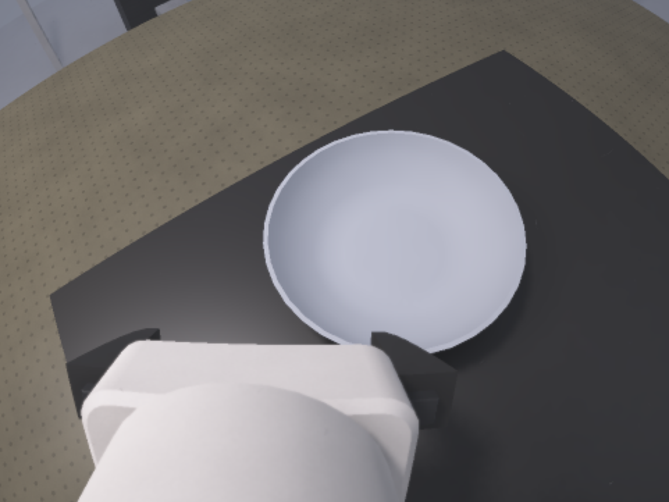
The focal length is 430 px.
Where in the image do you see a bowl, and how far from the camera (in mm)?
(395, 241), 301 mm

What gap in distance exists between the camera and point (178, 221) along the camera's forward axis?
32.8 centimetres

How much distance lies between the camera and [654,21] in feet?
1.567

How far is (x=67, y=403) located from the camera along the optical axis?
256 millimetres

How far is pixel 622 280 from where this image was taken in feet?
0.903

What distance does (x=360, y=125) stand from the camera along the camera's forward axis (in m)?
0.368

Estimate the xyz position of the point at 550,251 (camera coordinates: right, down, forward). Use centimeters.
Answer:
(16.2, 0.1, 29.3)

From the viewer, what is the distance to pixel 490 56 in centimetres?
41.6

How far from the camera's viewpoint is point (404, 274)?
0.287 metres

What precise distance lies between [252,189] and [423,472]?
0.803 ft

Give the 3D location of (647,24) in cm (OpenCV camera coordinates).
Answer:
(49.5, -34.4, 47.1)

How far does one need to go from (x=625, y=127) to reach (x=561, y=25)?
19.6cm

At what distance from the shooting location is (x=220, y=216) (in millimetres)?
328
